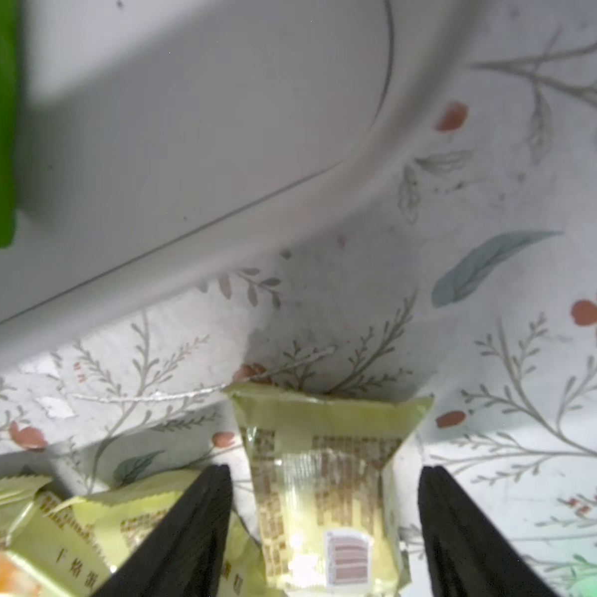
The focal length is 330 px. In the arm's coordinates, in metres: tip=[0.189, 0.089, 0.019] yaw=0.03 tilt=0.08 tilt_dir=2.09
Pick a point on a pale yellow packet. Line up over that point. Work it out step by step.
Pale yellow packet: pixel (325, 491)
Where the gripper would land: (330, 482)
Gap right in the picture ≈ -0.001 m
Gap up in the picture ≈ -0.001 m
Picture right, in the arm's axes = (cos(yaw), sin(yaw)) = (cos(0.03), sin(0.03)) = (1.000, 0.030)
Picture up, in the arm's axes = (-sin(yaw), cos(yaw)) = (-0.030, 1.000)
Move = gap right × picture right + gap up × picture up = -0.001 × (1.000, 0.030) + (-0.001) × (-0.030, 1.000) = (-0.001, -0.001) m
Goal = tip + move = (0.189, 0.089) + (-0.001, -0.001) = (0.188, 0.088) m
Distance to move = √((-0.001)² + (-0.001)²) = 0.001 m
Already lined up (within 0.02 m)? 0.001 < 0.02, so yes
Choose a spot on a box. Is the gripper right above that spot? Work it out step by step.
Box: pixel (176, 156)
Where the gripper would land: (330, 482)
Gap right in the picture ≈ -0.034 m
Gap up in the picture ≈ 0.081 m
Picture right, in the arm's axes = (cos(yaw), sin(yaw)) = (cos(0.03), sin(0.03)) = (1.000, 0.030)
Picture up, in the arm's axes = (-sin(yaw), cos(yaw)) = (-0.030, 1.000)
Move = gap right × picture right + gap up × picture up = -0.034 × (1.000, 0.030) + 0.081 × (-0.030, 1.000) = (-0.036, 0.080) m
Goal = tip + move = (0.189, 0.089) + (-0.036, 0.080) = (0.153, 0.169) m
Distance to move = √((-0.036)² + 0.080²) = 0.088 m
Lined up (within 0.02 m)? 0.088 ≥ 0.02, so no
